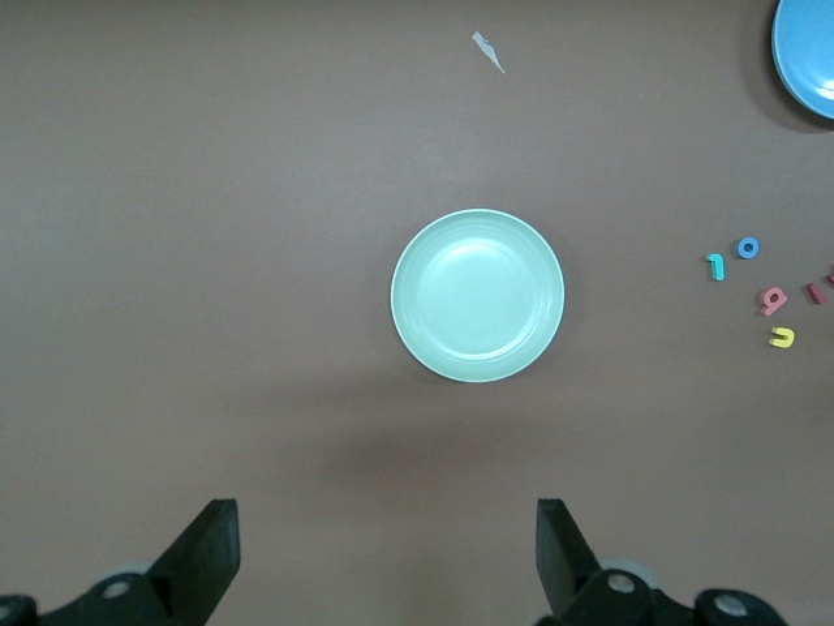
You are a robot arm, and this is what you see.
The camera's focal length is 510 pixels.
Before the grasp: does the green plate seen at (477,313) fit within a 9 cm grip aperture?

no

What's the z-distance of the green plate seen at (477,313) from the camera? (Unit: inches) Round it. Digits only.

23

